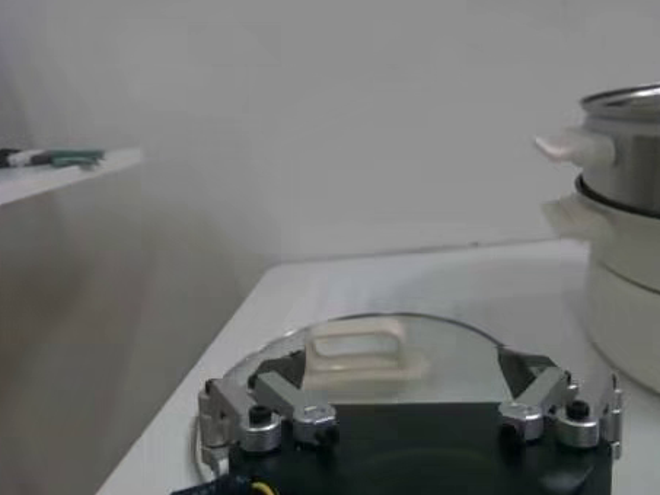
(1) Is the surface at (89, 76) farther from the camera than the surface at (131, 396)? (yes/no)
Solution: No
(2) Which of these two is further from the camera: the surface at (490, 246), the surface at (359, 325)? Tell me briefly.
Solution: The surface at (490, 246), I'd say.
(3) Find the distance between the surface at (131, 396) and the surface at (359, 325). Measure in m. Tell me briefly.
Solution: Close to 0.675 meters.
